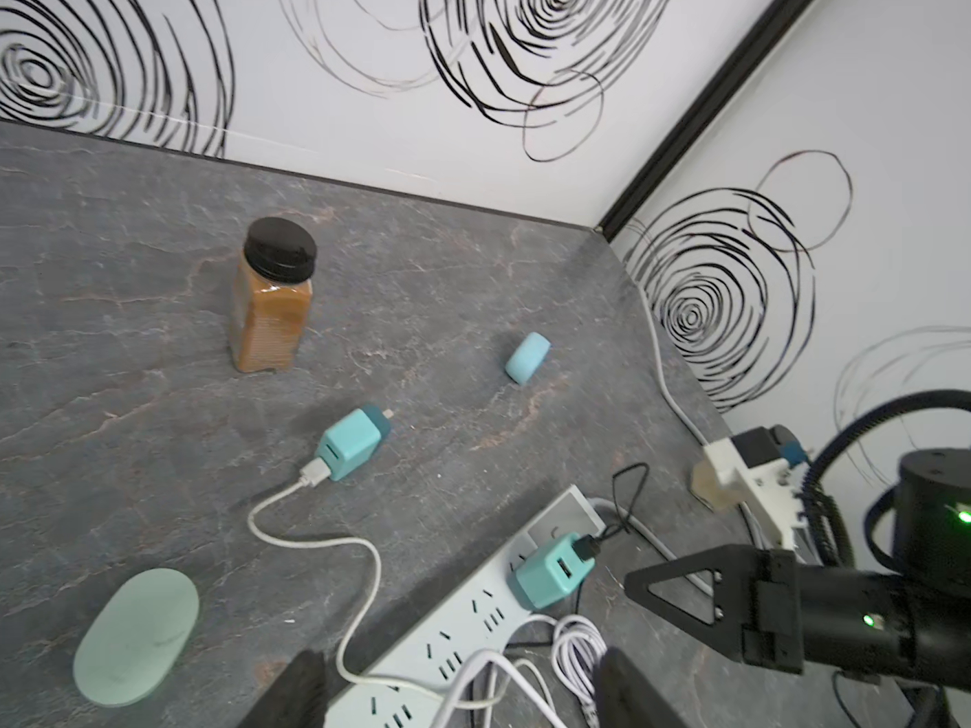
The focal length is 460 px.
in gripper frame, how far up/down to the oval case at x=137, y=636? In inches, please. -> down: 4.2 in
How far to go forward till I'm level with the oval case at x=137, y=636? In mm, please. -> 89 mm
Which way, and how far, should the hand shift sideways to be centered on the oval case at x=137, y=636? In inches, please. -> left: 6.1 in
